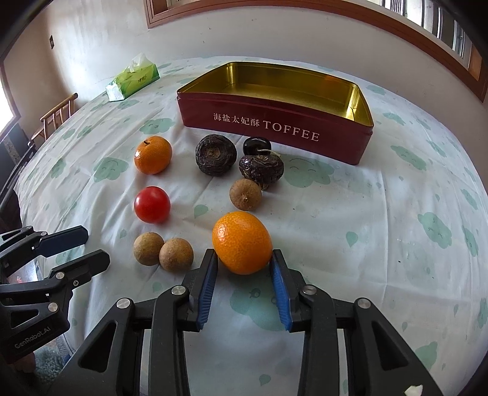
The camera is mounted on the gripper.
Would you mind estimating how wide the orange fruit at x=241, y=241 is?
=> 0.033 m
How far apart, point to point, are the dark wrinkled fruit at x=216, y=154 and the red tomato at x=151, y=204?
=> 0.071 m
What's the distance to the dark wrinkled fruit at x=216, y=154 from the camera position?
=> 0.162 m
